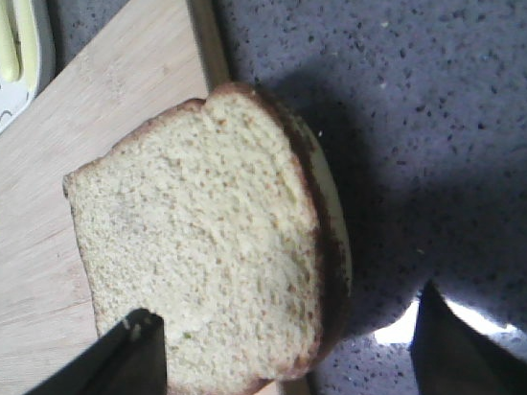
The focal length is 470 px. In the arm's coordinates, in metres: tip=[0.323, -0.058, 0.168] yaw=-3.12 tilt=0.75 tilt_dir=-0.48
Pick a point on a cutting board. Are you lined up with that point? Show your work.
Cutting board: at (146, 63)
Going straight down, the gripper lands at: (400, 296)
Offset right in the picture: about -0.116 m
Offset up in the picture: about 0.100 m
Picture right, in the arm's axes = (cos(yaw), sin(yaw)) = (cos(-3.12), sin(-3.12)) = (-1.000, -0.022)
Picture up, in the arm's axes = (-sin(yaw), cos(yaw)) = (0.022, -1.000)
Move = offset right * picture right + offset up * picture up = -0.116 * (-1.000, -0.022) + 0.100 * (0.022, -1.000) = (0.118, -0.097) m
Target = tip + move = (0.323, -0.058) + (0.118, -0.097) = (0.441, -0.155) m
Distance to move = sqrt(0.118^2 + (-0.097)^2) = 0.153 m
Lined up (within 0.02 m)? 0.153 >= 0.02, so no
